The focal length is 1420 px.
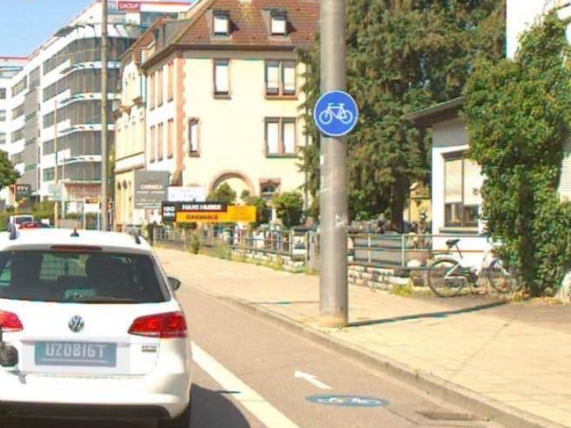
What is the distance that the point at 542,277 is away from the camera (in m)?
25.3

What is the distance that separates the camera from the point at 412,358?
54.1 feet

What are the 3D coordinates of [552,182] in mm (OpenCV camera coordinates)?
(4506, -520, 25125)

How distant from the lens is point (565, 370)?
48.2 ft

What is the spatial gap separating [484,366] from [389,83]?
109ft

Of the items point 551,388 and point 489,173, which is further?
point 489,173

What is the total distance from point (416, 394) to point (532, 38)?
12229 mm

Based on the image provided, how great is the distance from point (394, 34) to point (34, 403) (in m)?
37.5

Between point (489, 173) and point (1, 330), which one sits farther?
point (489, 173)

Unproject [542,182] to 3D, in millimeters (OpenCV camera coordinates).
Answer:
(4376, -524, 25392)

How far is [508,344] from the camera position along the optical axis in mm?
17567

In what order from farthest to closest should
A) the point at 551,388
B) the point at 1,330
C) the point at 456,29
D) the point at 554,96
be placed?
the point at 456,29 > the point at 554,96 > the point at 551,388 > the point at 1,330

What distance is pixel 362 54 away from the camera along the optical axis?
46229 millimetres

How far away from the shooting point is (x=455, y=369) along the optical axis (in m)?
15.2

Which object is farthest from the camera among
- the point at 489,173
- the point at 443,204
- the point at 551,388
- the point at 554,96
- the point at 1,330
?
the point at 443,204

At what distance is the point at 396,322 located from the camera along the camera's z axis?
69.1ft

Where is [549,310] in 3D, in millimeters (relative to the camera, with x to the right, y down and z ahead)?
(3952, 1397, 22339)

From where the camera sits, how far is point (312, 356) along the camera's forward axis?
701 inches

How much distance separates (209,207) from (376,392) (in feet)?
192

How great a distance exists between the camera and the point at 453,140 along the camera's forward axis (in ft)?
101

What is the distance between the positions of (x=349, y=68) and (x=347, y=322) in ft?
88.5

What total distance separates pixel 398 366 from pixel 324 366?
1477mm
